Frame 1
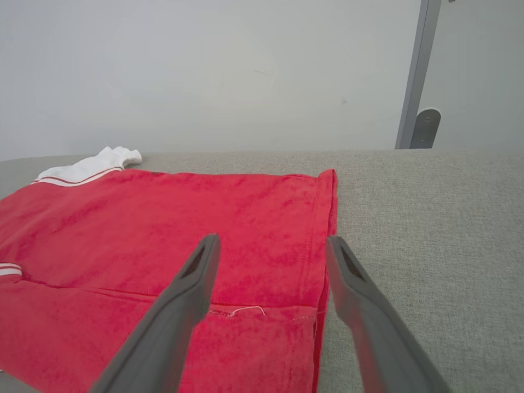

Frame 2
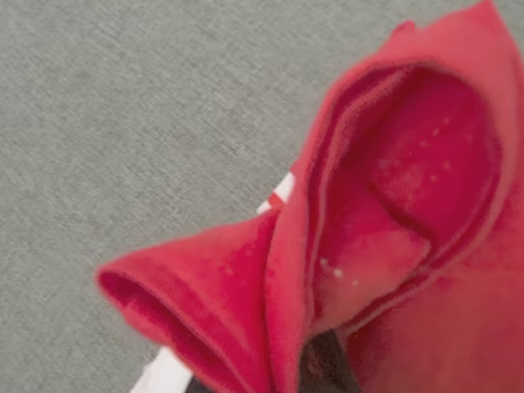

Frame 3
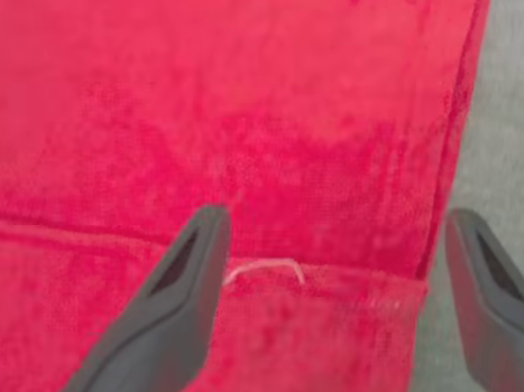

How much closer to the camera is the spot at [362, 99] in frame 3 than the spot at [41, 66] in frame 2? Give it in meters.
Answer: 0.047 metres
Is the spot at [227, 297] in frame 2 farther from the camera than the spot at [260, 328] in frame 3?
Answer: no
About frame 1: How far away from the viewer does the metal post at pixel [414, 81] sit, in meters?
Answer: roughly 0.441 metres
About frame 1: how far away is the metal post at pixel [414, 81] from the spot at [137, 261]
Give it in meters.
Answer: roughly 0.490 metres
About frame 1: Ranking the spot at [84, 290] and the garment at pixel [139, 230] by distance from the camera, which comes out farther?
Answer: the garment at pixel [139, 230]
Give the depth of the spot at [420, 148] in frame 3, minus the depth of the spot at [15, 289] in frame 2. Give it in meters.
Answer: -0.040 metres
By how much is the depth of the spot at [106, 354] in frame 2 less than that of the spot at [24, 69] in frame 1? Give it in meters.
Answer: 0.370 metres
